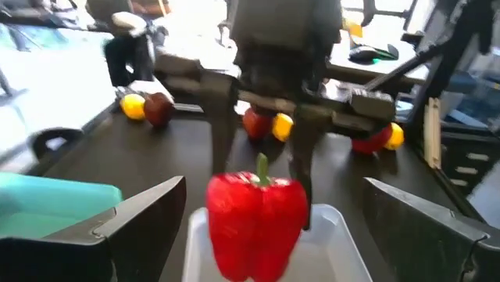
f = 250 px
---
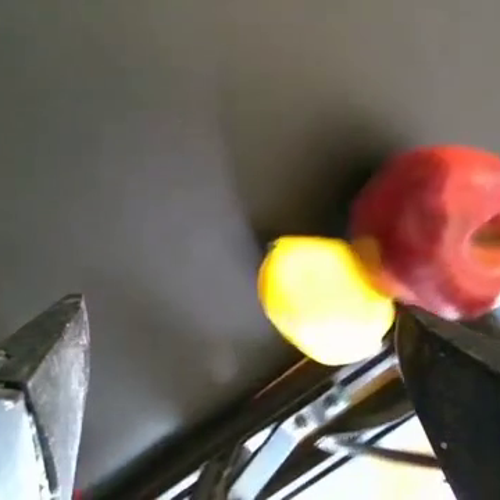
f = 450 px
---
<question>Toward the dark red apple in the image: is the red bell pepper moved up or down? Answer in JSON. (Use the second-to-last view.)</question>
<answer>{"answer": "up"}</answer>
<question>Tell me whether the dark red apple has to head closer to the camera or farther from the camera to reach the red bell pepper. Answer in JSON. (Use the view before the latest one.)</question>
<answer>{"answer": "closer"}</answer>
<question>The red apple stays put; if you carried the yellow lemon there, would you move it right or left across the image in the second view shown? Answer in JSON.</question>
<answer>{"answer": "right"}</answer>
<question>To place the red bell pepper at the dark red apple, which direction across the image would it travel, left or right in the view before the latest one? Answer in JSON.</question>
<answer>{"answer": "left"}</answer>
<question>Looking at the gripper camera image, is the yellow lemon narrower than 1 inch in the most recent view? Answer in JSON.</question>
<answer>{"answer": false}</answer>
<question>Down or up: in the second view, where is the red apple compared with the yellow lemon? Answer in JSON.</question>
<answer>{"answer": "up"}</answer>
